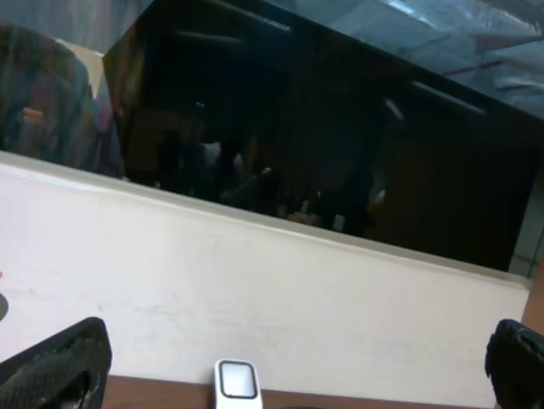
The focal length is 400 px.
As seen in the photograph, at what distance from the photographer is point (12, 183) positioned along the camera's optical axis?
0.720 metres

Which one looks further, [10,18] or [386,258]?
[386,258]

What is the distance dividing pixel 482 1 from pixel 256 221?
2.610 feet

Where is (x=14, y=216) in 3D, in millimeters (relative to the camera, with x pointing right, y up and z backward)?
(-456, -21, -728)

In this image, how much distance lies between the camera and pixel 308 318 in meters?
0.895

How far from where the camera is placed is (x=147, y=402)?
29.61 inches

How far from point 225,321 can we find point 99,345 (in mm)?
779

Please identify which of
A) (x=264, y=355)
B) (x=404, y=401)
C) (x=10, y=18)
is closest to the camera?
(x=10, y=18)

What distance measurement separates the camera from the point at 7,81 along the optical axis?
2.394ft

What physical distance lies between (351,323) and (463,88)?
25.67 inches

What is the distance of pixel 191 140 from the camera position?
81.9 cm

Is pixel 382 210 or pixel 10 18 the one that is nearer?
pixel 10 18

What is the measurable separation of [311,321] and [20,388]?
2.849ft

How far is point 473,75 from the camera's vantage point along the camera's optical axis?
38.64 inches

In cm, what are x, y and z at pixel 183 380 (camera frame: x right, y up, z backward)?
(-18.3, -36.8, -84.6)

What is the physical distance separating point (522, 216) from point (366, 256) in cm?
53.6

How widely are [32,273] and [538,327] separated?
1.201 meters

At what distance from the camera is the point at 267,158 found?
33.91 inches

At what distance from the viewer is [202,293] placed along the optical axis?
2.721 feet

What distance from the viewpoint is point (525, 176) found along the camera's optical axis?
1.074 m

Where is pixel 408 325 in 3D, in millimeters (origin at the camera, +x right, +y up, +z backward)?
(340, -298, -965)

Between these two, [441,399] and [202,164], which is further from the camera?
[441,399]

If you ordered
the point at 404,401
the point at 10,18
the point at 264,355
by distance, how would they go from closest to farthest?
the point at 10,18, the point at 264,355, the point at 404,401
